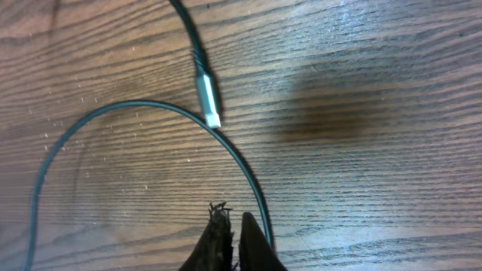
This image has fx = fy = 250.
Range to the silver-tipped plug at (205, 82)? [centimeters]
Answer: 13.6 cm
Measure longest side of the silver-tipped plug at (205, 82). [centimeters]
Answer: 3.2 cm
